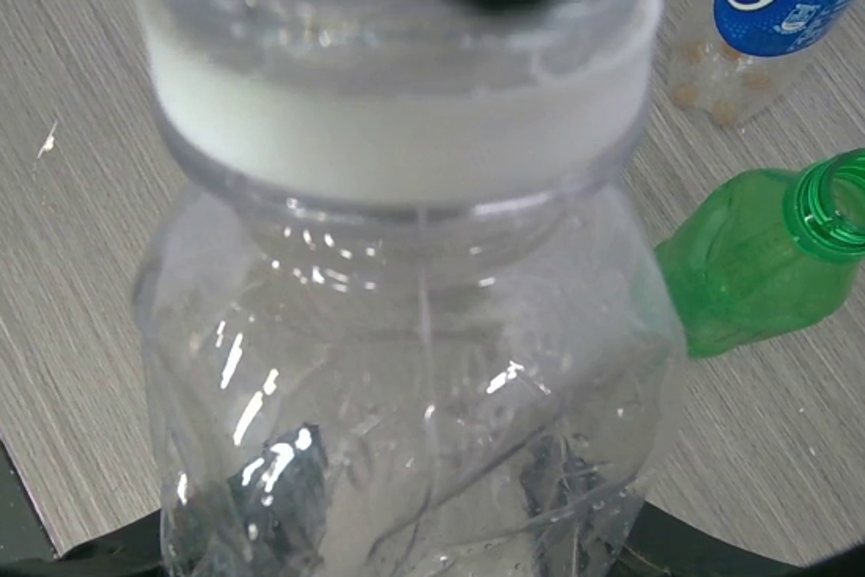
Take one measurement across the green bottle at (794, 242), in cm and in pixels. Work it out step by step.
Real size ≈ 5.5 cm
Edge pixels: (772, 170), (819, 320)
Apparent size = sqrt((819 - 772)^2 + (320 - 170)^2) = 157 px
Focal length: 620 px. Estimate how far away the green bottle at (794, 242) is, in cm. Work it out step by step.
Depth = focal length * real size / apparent size = 620 * 5.5 / 157 = 21.7 cm
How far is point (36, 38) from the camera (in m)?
0.358
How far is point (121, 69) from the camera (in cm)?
35.3
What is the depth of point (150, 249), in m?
0.343
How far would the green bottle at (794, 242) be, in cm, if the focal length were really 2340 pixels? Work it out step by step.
Depth = focal length * real size / apparent size = 2340 * 5.5 / 157 = 82.0 cm
